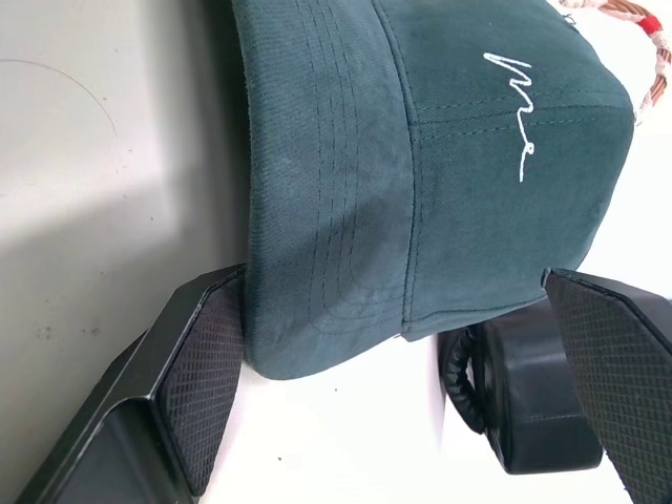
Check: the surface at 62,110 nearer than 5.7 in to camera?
Yes
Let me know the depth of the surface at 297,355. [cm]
10.7 cm
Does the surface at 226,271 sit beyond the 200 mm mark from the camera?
No
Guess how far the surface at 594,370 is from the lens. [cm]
7.8 cm
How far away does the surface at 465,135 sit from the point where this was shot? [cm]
12.5 cm
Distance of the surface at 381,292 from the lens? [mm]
126 mm
